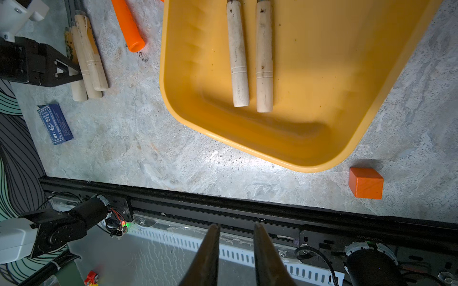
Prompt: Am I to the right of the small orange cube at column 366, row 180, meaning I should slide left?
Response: No

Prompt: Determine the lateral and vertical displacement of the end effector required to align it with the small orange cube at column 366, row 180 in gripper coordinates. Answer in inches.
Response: right by 6.8, down by 1.9

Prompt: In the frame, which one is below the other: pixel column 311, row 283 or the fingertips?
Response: Pixel column 311, row 283

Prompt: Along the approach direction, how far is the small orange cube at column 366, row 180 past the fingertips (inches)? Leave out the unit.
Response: 4.2

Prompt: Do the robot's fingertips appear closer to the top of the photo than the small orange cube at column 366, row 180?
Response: No

